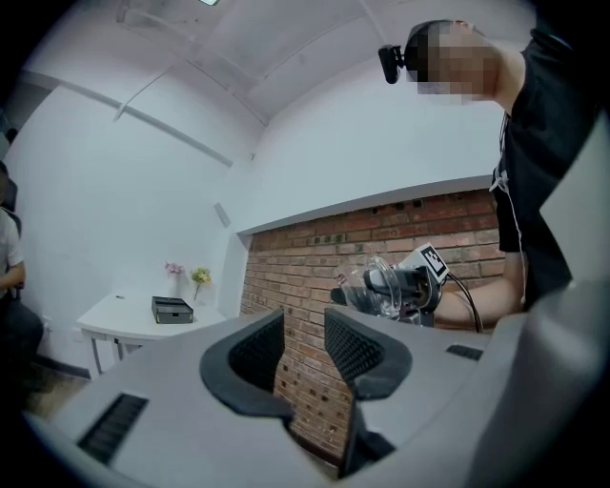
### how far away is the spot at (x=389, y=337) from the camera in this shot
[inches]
~2.4 in

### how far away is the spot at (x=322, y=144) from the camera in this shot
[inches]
~30.7 in

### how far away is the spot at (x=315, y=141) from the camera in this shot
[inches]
~32.6 in

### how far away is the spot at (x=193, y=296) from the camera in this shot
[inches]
~37.1 in

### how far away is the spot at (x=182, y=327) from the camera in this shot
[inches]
~21.5 in

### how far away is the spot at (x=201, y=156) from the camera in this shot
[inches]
~41.6 in

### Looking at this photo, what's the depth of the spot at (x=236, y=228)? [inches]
~46.1 in

